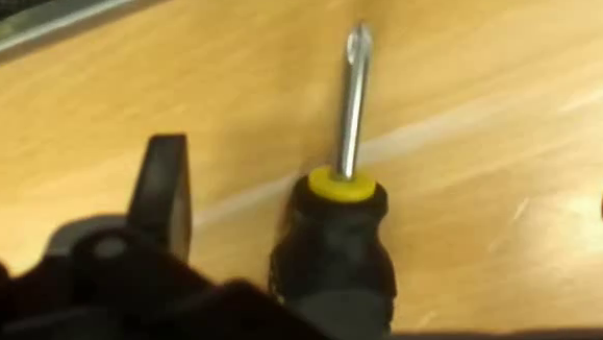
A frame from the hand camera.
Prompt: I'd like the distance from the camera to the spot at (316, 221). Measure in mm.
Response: Approx. 204 millimetres

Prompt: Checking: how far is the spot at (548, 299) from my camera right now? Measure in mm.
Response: Approx. 241 millimetres

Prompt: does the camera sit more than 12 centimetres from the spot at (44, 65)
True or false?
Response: True

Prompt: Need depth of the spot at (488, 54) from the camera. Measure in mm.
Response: Approx. 212 millimetres

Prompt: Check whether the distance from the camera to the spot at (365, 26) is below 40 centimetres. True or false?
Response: True

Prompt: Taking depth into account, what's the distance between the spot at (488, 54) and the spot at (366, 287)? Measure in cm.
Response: Approx. 7.3 centimetres

